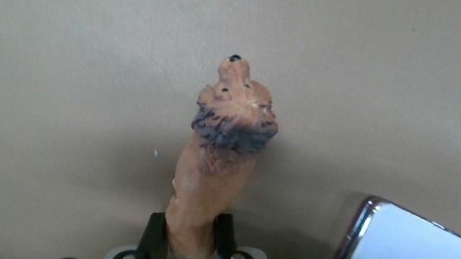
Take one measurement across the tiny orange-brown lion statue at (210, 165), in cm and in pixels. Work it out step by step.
Physical span ≈ 2.9 cm
Endpoints: (183, 151), (244, 183)
Span in the image = √((244 − 183)² + (183 − 151)²) = 69 px
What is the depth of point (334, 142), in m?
0.191
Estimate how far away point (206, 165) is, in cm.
13.2
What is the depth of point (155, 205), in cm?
19.1
